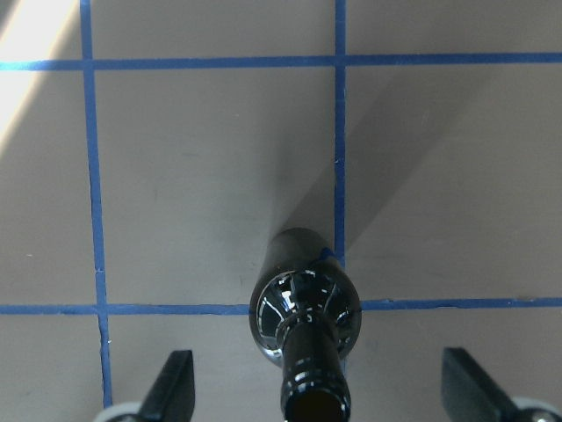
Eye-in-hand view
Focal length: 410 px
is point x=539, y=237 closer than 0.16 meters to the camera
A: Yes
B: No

B

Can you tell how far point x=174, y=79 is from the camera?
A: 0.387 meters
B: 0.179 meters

A

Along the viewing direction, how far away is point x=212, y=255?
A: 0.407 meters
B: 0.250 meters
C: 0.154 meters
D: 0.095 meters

A

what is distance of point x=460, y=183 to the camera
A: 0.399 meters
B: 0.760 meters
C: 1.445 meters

A

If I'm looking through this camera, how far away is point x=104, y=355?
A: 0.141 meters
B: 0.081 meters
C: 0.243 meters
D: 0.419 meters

D

